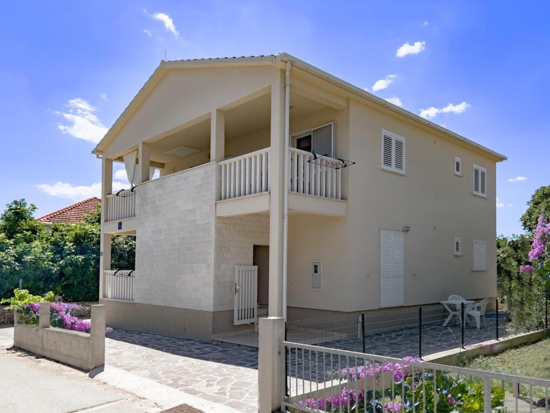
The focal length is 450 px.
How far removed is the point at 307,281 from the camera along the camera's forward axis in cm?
1229

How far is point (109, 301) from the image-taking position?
642 inches

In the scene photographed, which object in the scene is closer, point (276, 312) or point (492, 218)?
point (276, 312)

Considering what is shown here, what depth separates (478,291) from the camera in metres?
16.2

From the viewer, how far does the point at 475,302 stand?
13.3 meters

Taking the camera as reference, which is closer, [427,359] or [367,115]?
[427,359]

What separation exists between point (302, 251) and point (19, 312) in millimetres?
7450

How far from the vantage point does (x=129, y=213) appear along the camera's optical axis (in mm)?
15990

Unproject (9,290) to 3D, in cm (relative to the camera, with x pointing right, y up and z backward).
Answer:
(-973, -308, -1657)

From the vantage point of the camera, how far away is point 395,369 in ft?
16.8

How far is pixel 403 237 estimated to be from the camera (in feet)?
43.4

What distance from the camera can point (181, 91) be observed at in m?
13.7

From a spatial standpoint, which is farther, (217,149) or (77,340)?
(217,149)

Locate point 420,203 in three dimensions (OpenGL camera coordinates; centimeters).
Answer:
(452, 9, -1402)

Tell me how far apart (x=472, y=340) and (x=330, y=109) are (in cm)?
678

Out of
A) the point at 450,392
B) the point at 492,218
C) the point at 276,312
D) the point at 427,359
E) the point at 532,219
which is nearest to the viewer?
the point at 450,392

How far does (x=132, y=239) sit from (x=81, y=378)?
42.7 feet

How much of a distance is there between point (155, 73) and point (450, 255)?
11293 millimetres

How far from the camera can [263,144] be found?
47.1ft

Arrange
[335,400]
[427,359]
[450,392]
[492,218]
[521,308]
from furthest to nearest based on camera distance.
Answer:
[492,218] > [521,308] > [427,359] > [335,400] > [450,392]

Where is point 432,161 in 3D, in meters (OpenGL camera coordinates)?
(5.06, 1.45, -14.55)

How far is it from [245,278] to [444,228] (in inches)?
274

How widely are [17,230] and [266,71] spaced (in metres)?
14.5
